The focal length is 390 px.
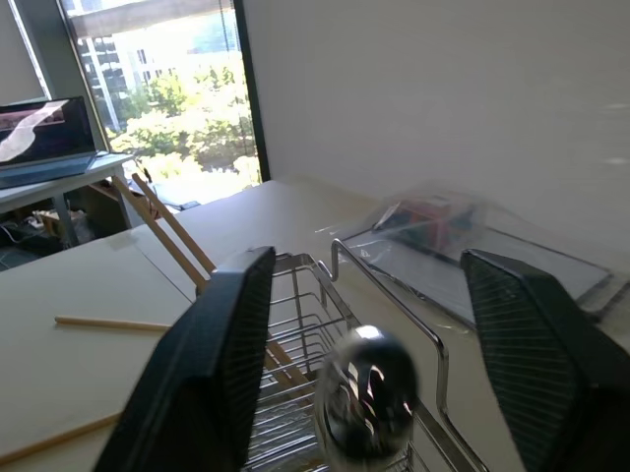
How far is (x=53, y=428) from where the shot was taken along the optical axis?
338mm

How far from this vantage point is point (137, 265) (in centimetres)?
60.3

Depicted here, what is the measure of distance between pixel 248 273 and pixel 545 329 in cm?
5.5

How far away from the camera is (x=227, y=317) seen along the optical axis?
0.220 ft

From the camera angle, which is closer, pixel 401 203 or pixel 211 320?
pixel 211 320

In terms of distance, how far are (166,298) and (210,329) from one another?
0.481 meters

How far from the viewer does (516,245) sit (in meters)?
0.495

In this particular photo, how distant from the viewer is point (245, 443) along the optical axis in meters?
0.071

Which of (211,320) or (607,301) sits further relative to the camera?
(607,301)

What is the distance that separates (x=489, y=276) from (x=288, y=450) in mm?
249

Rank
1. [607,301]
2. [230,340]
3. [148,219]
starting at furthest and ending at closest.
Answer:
[607,301] > [148,219] > [230,340]

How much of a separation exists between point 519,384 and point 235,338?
0.175ft

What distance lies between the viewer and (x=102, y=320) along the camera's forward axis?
0.468m

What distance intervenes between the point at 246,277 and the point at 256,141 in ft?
3.735

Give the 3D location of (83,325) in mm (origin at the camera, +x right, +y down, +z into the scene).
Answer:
(-279, 111, 471)

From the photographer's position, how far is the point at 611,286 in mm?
403

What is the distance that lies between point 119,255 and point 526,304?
26.60 inches

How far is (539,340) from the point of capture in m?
0.067

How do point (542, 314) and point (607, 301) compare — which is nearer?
point (542, 314)

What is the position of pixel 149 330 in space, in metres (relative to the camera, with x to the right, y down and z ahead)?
(-0.188, 0.111, 0.449)

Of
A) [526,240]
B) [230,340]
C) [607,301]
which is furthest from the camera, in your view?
[526,240]

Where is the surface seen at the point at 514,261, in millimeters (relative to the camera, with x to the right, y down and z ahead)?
(46, 6, 87)

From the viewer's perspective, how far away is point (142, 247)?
66.2cm
